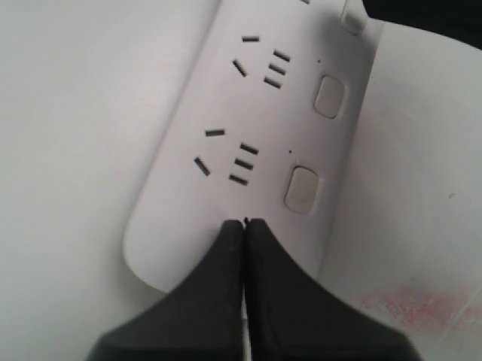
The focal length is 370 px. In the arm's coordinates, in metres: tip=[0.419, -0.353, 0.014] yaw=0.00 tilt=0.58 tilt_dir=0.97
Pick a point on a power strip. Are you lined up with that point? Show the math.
Power strip: at (254, 147)
Where the gripper would land: (212, 249)
Error right in the image ≈ 0.012 m
Error up in the image ≈ 0.041 m
Image right, in the arm's axes = (cos(yaw), sin(yaw)) = (cos(0.00), sin(0.00)) = (1.000, 0.000)
Image up, in the arm's axes = (-sin(yaw), cos(yaw)) = (0.000, 1.000)
Move = error right * image right + error up * image up = 0.012 * (1.000, 0.000) + 0.041 * (0.000, 1.000) = (0.012, 0.041) m
Goal = tip + move = (0.419, -0.353) + (0.012, 0.041) = (0.431, -0.312) m
Distance to move = sqrt(0.012^2 + 0.041^2) = 0.043 m
Lined up (within 0.02 m)? 0.043 >= 0.02, so no
